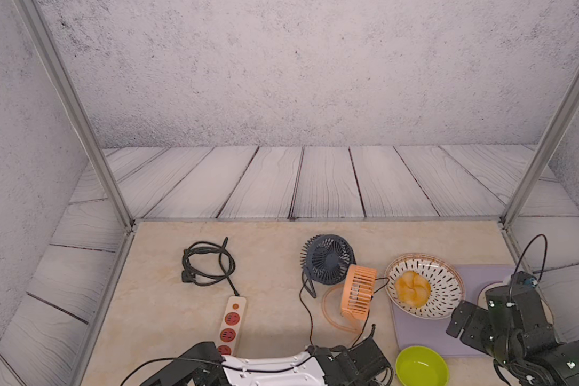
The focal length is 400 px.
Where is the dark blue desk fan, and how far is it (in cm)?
(326, 259), 101.9 cm
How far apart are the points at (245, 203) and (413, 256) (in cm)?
51.4
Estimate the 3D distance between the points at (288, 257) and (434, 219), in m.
0.482
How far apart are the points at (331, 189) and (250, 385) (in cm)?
78.4
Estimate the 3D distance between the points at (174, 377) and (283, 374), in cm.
14.7
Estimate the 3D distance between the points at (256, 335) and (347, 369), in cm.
35.8
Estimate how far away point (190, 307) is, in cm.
104.6
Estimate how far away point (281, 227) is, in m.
1.227
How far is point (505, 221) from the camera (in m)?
1.249
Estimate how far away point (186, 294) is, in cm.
106.5
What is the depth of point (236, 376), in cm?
49.8
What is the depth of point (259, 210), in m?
1.246
